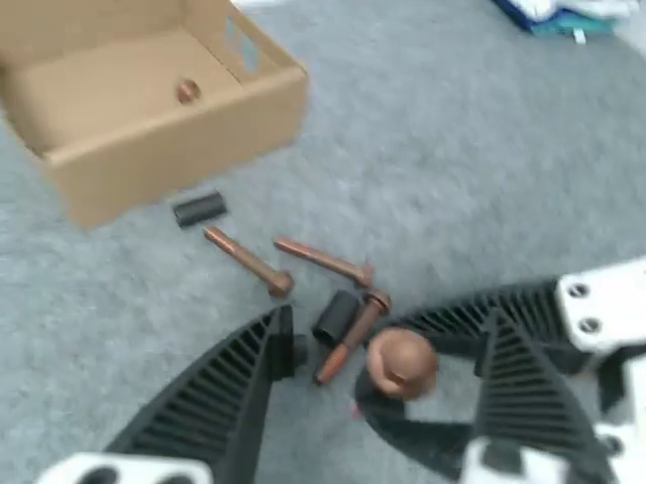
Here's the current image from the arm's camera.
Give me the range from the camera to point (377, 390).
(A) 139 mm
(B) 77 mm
A
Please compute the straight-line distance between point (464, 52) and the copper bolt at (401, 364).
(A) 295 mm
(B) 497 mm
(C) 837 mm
B
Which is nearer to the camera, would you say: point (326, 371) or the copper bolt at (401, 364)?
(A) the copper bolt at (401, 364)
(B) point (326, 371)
A
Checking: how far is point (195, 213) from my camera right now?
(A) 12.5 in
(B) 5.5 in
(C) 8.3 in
A
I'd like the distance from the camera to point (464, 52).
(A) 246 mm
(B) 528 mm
B
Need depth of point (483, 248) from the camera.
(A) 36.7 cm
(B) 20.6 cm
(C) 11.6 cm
A
